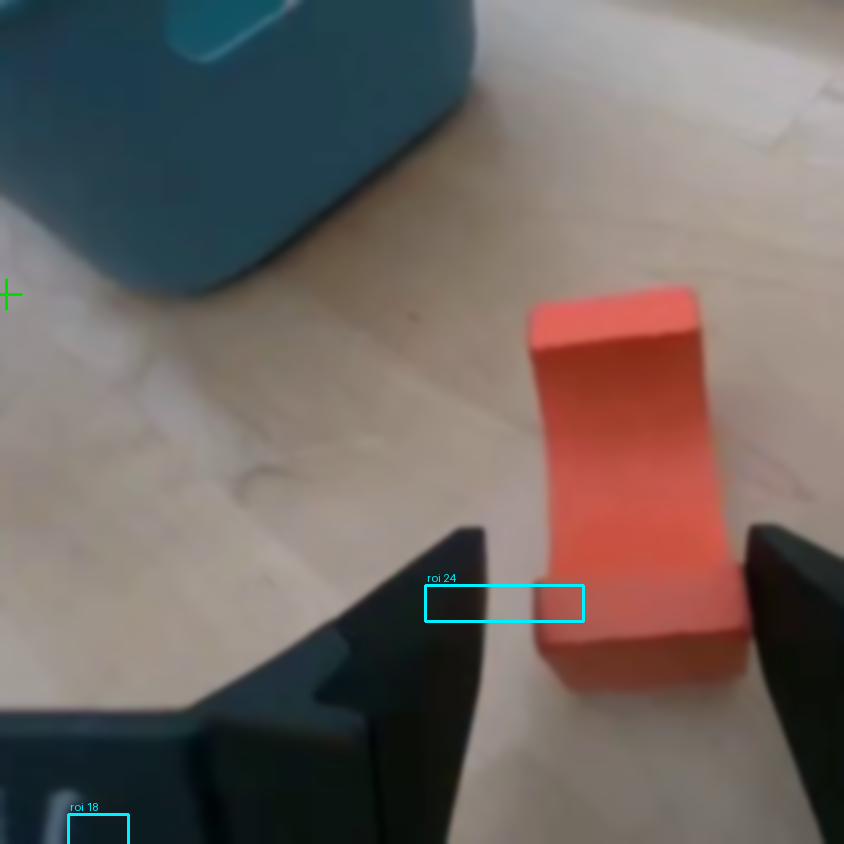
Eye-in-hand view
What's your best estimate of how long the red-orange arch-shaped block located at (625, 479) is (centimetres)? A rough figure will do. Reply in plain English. Measured along its longest side, the red-orange arch-shaped block located at (625, 479) is about 6 cm.
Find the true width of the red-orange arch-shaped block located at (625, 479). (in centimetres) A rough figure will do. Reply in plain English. Side to side, the width of the red-orange arch-shaped block located at (625, 479) is about 3 cm.
